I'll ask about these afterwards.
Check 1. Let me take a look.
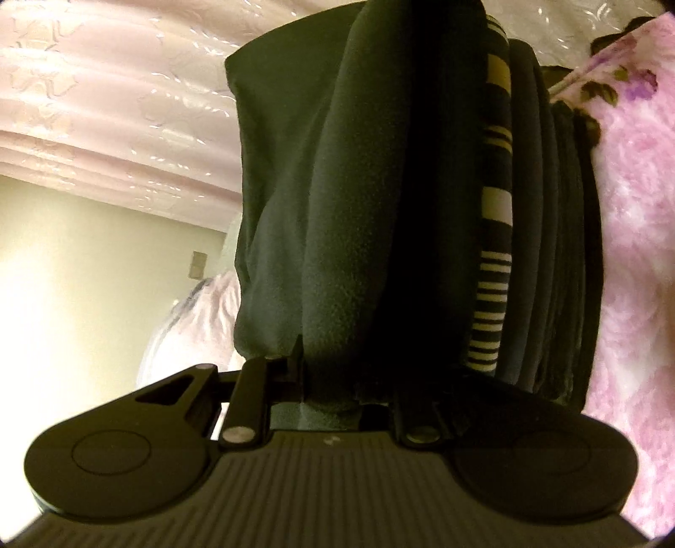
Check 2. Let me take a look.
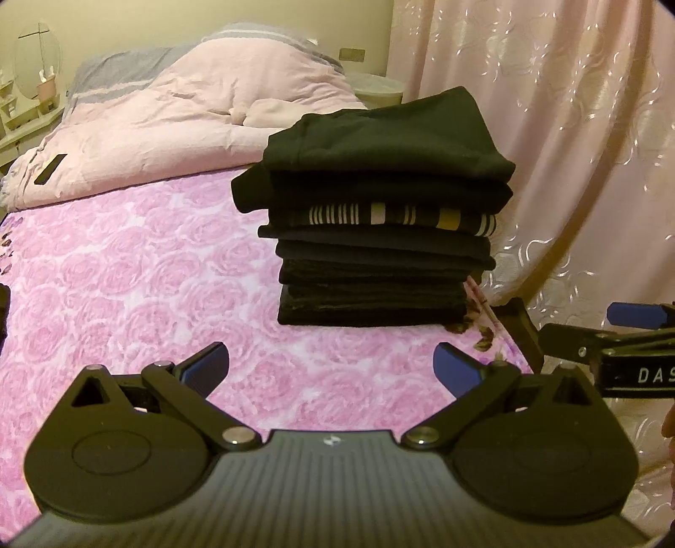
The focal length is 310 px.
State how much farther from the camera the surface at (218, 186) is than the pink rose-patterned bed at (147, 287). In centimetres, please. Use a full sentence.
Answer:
How much farther the surface at (218, 186) is than the pink rose-patterned bed at (147, 287) from the camera: 25.2 centimetres.
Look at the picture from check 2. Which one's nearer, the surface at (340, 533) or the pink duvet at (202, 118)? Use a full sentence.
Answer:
Checking the surface at (340, 533) against the pink duvet at (202, 118), the one with less depth is the surface at (340, 533).
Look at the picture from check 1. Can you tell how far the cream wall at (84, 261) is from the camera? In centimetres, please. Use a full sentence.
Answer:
Measured from the camera, the cream wall at (84, 261) is 130.9 centimetres away.
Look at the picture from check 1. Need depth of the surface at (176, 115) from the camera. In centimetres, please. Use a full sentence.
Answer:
Relative to the camera, the surface at (176, 115) sits at a depth of 95.9 centimetres.
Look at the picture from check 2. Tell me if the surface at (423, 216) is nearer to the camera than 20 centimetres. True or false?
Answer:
False
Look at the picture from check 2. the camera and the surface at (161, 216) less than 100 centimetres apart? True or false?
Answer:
True
